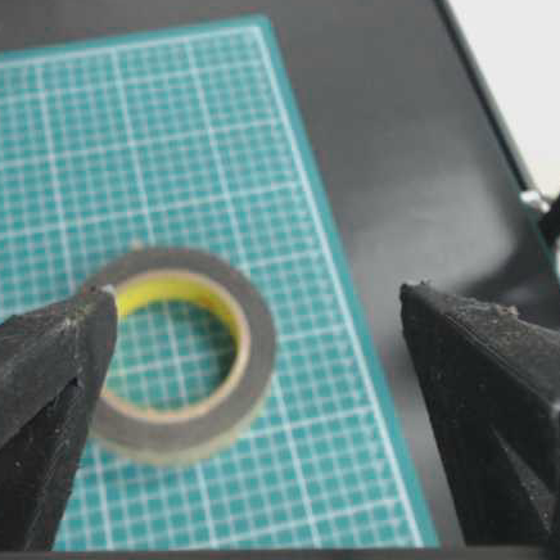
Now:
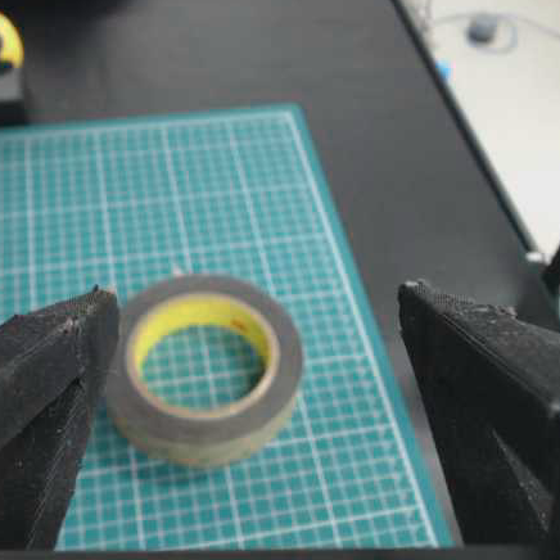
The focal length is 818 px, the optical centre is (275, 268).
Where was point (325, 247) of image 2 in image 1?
[300, 198]
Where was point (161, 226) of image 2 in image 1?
[117, 180]
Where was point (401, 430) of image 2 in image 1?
[382, 412]
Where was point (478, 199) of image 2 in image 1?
[470, 128]
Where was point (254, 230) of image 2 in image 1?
[221, 180]
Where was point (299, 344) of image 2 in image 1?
[273, 322]
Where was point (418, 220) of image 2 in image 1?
[402, 157]
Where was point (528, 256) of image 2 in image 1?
[523, 196]
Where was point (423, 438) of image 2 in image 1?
[404, 418]
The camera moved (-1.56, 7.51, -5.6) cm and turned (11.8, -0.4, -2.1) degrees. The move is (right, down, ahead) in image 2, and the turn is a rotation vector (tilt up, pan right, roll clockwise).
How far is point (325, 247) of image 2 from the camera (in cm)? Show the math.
Match in image 1: (300, 198)
Lens distortion: small
With the camera's turn undone = (300, 198) rotated by (-11.8, 0.4, 2.1) degrees = (305, 368)
Shift in y = 368 − 247 = 121 px
Pixels from centre = 368 − 268 = 100 px
Depth = (focal length × move down − pixels from centre × move ahead) / shift = (818 × 7.51 − 100 × (-5.6)) / 121 = (6143.18 − (-560)) / 121 = 6703.18 / 121 = 55.4 cm
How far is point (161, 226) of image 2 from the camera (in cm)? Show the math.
Match in image 1: (117, 180)
Lens distortion: small
With the camera's turn undone = (117, 180) rotated by (-11.8, 0.4, 2.1) degrees = (123, 343)
Shift in y = 343 − 226 = 117 px
Pixels from centre = 343 − 268 = 75 px
Depth = (focal length × move down − pixels from centre × move ahead) / shift = (818 × 7.51 − 75 × (-5.6)) / 117 = (6143.18 − (-420)) / 117 = 6563.18 / 117 = 56.1 cm
